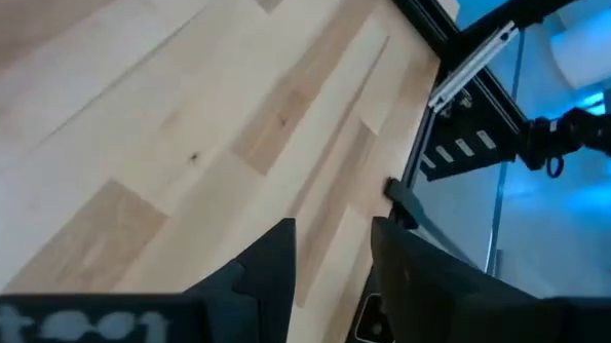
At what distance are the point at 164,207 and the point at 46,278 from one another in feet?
0.249

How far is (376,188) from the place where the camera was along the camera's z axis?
1.182 feet

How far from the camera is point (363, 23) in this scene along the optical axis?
0.432 m

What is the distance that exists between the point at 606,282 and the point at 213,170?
336.3 cm

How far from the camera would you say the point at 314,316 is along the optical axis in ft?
0.905

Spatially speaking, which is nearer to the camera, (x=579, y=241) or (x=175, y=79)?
(x=175, y=79)

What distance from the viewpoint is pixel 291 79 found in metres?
0.335

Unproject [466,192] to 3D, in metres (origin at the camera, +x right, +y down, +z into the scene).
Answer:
(0.895, 0.117, 1.832)

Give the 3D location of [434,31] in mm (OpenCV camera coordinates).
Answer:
(196, -212, 502)

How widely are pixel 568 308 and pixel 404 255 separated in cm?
4.3

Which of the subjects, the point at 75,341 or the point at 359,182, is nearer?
the point at 75,341

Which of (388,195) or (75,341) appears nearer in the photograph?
(75,341)

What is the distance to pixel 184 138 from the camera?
0.840 feet

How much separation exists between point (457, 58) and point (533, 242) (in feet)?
6.733

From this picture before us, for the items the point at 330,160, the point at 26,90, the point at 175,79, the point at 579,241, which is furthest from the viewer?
the point at 579,241

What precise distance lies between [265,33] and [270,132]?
107 millimetres

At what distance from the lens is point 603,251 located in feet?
8.680

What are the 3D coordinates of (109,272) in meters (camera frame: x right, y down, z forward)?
(-0.122, 0.063, 0.205)

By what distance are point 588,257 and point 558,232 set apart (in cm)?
46.3

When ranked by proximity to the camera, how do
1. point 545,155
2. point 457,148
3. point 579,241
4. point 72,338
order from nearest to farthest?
point 72,338 → point 545,155 → point 457,148 → point 579,241

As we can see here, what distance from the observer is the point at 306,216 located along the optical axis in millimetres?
300

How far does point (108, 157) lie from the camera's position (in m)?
0.223

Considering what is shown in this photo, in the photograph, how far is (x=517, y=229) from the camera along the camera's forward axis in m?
1.995
